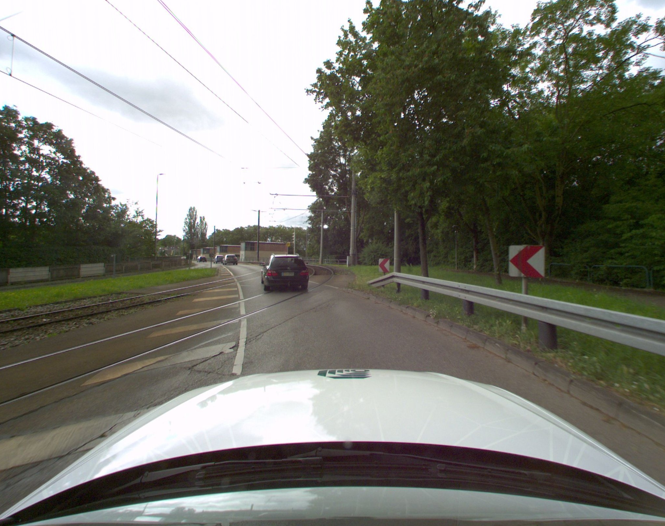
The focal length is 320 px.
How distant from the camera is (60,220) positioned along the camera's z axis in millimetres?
20572

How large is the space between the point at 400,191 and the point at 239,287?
7.90 meters

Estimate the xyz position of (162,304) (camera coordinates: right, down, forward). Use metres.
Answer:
(-5.07, 1.21, 9.71)

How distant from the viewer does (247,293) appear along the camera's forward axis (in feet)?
39.8

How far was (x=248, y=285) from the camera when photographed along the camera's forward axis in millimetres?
14557

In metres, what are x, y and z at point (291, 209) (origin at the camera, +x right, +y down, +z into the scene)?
(-4.07, -5.34, 31.61)

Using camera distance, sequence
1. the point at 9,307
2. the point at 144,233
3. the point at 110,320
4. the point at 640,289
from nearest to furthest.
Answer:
the point at 110,320
the point at 9,307
the point at 640,289
the point at 144,233

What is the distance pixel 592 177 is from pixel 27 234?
1597 inches

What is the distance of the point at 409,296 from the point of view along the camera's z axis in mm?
8590

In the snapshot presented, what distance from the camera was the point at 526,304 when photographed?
4493mm

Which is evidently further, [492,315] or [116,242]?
[116,242]

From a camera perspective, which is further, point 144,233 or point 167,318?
point 144,233

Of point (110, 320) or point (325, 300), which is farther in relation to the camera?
point (325, 300)

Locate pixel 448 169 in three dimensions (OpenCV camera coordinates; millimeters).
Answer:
(3861, -3064, 10265)

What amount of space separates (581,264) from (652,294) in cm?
462

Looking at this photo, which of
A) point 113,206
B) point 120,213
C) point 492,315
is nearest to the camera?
point 492,315

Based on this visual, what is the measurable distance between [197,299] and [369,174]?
7.46 m

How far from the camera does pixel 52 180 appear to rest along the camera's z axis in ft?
71.8

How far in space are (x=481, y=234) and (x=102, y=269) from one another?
1162 inches

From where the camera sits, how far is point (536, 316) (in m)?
4.24

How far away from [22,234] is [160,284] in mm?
11659

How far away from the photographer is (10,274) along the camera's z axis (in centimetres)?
1761

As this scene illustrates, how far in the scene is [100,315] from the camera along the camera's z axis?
8.18m
